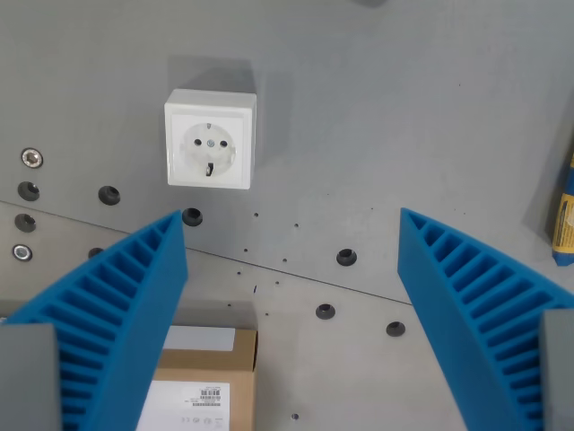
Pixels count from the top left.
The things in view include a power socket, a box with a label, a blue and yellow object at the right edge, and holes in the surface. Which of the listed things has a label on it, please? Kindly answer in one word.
Box
is the socket at (212,140) further away than 1 metre from cam
(yes/no)
no
How far off is the tabletop at (386,126) from the socket at (212,140)?
about 0.138 metres
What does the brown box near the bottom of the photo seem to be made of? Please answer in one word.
Cardboard
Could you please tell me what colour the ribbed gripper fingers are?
The ribbed gripper fingers are blue.
What's the distance to the tabletop at (386,126) from the camera position?
about 0.430 metres
